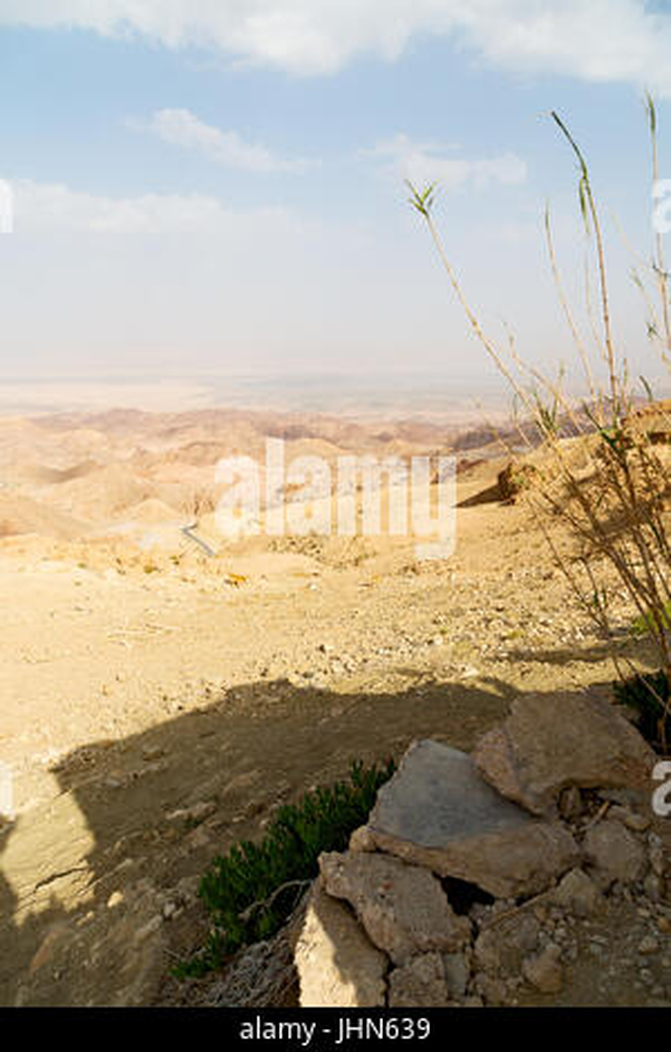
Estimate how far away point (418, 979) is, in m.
1.938
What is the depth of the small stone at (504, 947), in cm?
201.4
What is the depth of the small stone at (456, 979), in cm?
197.7
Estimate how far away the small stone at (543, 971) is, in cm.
188.3
